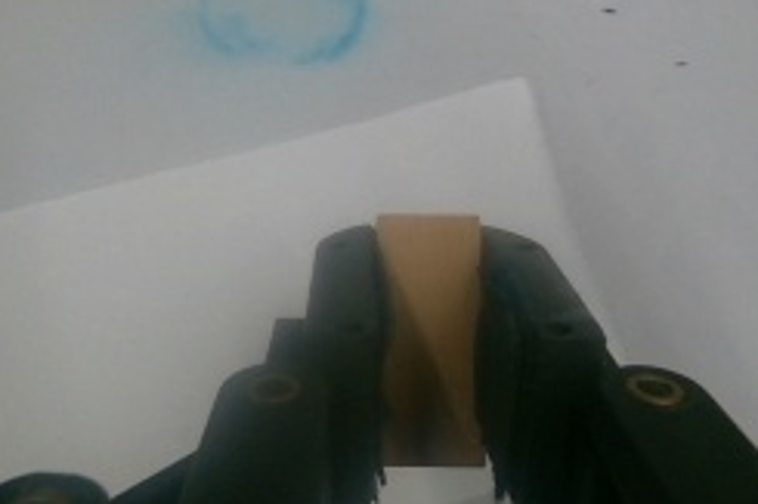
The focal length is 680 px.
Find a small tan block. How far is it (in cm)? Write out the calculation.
Pixel: (428, 344)
Opposite edges: (428, 214), (431, 464)
Apparent size = sqrt((431 - 428)^2 + (464 - 214)^2) = 250 px
Physical size: about 3.6 cm
Depth = focal length * physical size / apparent size = 680 * 3.6 / 250 = 9.8 cm
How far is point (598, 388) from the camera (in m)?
0.073
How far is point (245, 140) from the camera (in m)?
0.181
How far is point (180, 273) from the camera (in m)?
0.167
